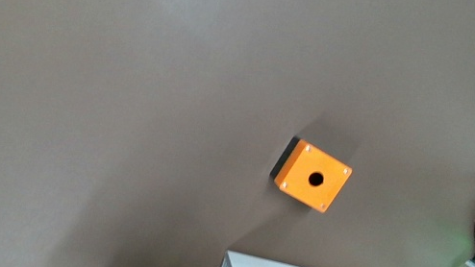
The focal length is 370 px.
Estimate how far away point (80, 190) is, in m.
0.559
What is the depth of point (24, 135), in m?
0.533
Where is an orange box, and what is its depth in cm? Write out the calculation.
Pixel: (309, 175)
Edges: (296, 198), (323, 152)
Apparent span = sqrt((323 - 296)^2 + (198 - 152)^2) = 53 px
Physical span: about 7.3 cm
Distance = focal length * physical span / apparent span = 370 * 7.3 / 53 = 51.0 cm
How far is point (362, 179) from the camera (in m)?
0.581
